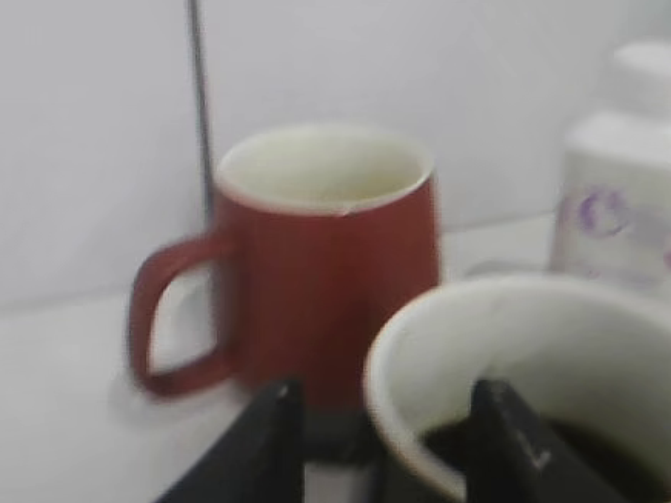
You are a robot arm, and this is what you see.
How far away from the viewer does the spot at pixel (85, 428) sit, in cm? ~27.9 cm.
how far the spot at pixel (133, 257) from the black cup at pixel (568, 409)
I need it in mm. ~224 mm.
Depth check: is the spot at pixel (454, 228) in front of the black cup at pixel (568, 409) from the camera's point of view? No.
